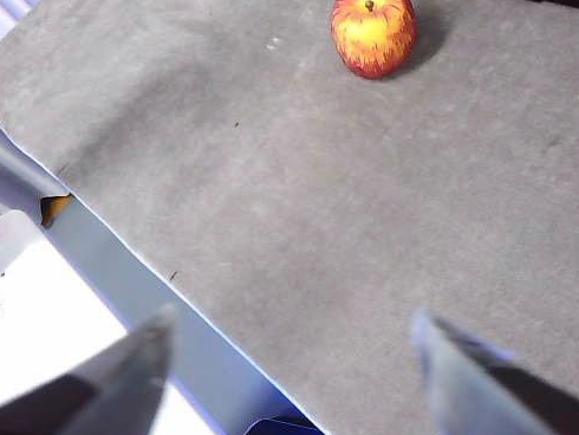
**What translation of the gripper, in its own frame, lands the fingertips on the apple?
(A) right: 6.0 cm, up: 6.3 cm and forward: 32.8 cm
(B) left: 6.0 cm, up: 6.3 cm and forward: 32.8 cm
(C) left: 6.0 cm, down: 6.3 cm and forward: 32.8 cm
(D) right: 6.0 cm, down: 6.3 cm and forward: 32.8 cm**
A

